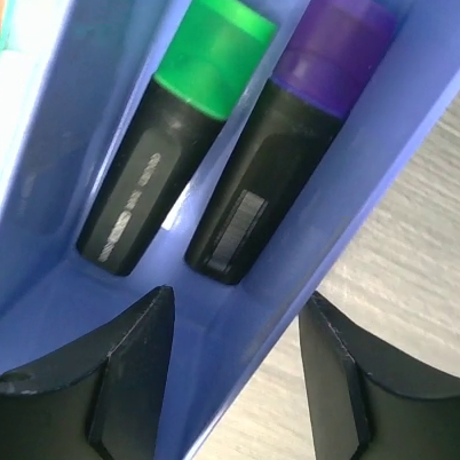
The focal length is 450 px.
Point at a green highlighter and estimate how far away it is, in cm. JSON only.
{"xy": [221, 40], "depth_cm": 12.7}
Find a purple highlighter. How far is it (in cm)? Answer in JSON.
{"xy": [340, 40], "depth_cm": 12.5}
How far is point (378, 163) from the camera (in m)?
0.100
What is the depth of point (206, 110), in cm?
13.5
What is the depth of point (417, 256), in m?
0.173
